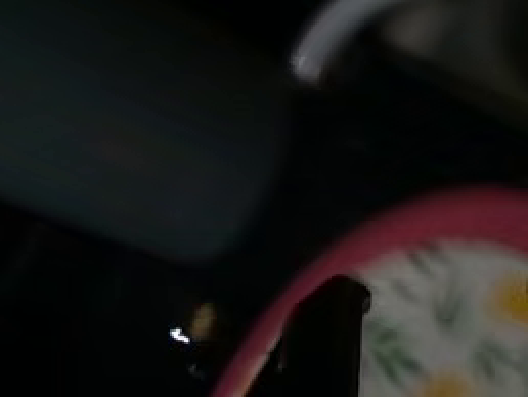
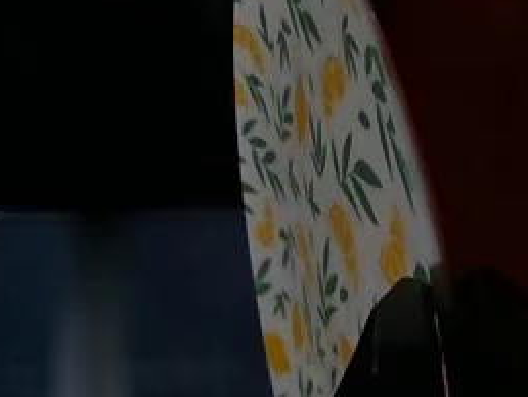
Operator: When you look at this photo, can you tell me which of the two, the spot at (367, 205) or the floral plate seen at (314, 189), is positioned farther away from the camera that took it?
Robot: floral plate seen at (314, 189)
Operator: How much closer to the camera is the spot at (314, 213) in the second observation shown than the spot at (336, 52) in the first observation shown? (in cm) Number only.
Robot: 19.5
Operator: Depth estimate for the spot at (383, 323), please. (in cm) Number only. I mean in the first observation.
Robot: 24.1
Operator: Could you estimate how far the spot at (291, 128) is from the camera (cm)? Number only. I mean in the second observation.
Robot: 18.4
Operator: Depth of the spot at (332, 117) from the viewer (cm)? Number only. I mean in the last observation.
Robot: 15.5
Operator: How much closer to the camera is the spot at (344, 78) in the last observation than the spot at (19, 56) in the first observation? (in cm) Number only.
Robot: 16.9
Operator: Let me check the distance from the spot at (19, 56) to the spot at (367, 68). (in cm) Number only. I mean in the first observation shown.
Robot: 13.6
